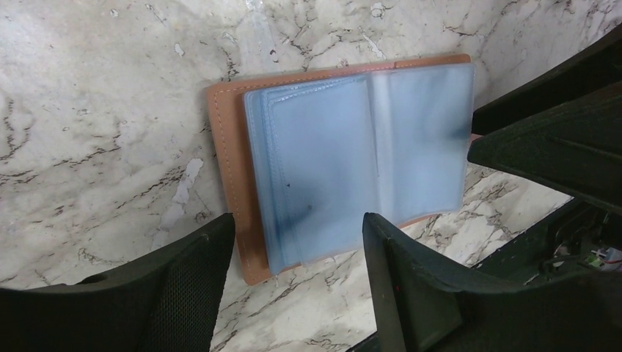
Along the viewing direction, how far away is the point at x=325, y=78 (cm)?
15.3 cm
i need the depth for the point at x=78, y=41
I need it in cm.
11.3 cm
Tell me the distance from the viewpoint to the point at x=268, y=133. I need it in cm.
14.1 cm
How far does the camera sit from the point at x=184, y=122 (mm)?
136 mm
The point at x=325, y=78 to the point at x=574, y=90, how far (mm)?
134 mm
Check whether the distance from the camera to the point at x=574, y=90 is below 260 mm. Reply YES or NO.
YES
